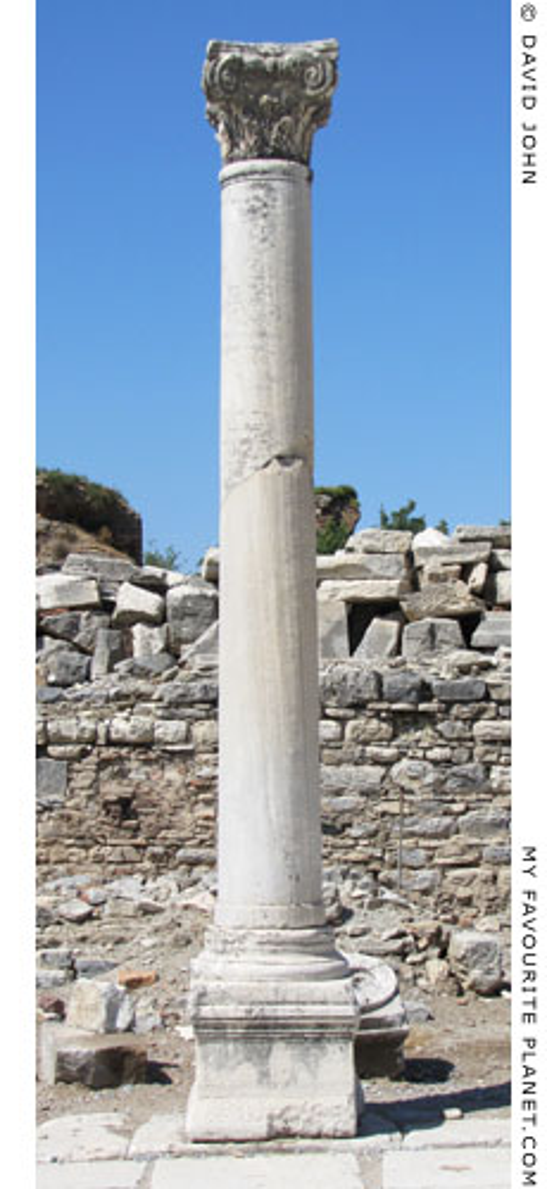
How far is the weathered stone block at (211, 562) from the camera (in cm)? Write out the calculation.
Opposite edges: (211, 546), (211, 583)
Real size ≈ 35.2 cm
Size in the image = 583 − 546 = 37 px
Focal length ≈ 1440 px
Distance = focal length × real size ÷ size in the image = 1440 × 35.2 ÷ 37 = 1369.9 cm
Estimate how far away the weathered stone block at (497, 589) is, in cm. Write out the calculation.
Opposite edges: (499, 571), (499, 607)
Real size ≈ 32.9 cm
Size in the image = 607 − 571 = 36 px
Distance = focal length × real size ÷ size in the image = 1440 × 32.9 ÷ 36 = 1316.0 cm
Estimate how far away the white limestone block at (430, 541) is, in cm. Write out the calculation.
Opposite edges: (411, 542), (450, 540)
Real size ≈ 36.1 cm
Size in the image = √((450 − 411)² + (542 − 540)²) = 39 px
Distance = focal length × real size ÷ size in the image = 1440 × 36.1 ÷ 39 = 1332.9 cm
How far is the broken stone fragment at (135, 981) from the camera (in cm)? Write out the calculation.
Opposite edges: (117, 980), (157, 980)
Real size ≈ 27.3 cm
Size in the image = 157 − 117 = 40 px
Distance = focal length × real size ÷ size in the image = 1440 × 27.3 ÷ 40 = 982.8 cm
